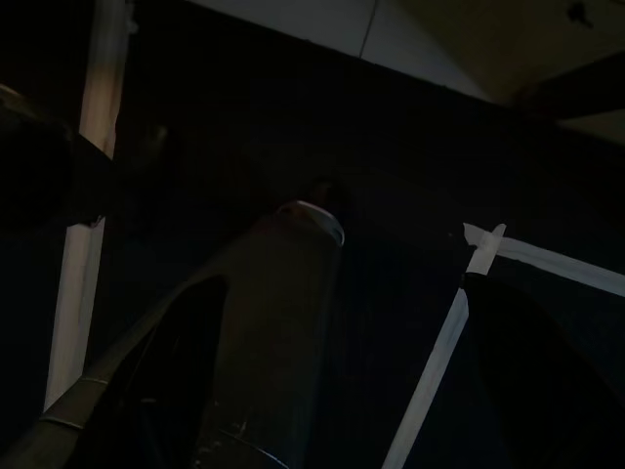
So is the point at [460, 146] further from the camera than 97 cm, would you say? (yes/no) no
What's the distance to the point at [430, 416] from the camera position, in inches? 25.1 in
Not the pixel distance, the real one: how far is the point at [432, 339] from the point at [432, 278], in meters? 0.098 m
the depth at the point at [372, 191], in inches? 22.8 in
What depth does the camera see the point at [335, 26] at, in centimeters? 55.6 cm
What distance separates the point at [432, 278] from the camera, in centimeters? 59.6 cm
